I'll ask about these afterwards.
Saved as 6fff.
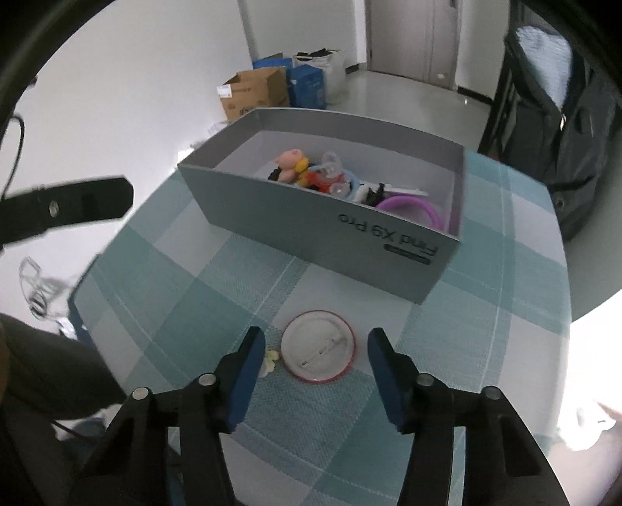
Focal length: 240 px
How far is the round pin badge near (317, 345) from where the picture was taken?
129 millimetres or so.

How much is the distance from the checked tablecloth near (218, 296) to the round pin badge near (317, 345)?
Roughly 77 millimetres.

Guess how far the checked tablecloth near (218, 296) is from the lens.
Somewhere near 154 millimetres.

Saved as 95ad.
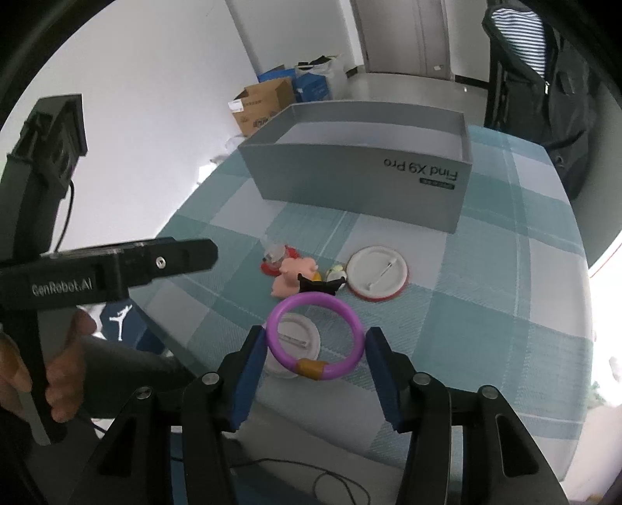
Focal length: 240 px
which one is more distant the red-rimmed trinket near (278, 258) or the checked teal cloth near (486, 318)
My answer is the red-rimmed trinket.

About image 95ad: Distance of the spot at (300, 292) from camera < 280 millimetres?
Yes.

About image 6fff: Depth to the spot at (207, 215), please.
I'd say 182 millimetres.

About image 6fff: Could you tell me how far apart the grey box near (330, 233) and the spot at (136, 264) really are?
Just about 183 millimetres.

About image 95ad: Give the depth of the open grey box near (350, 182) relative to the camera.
167 millimetres, roughly.

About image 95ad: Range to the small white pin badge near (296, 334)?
That's 143 millimetres.

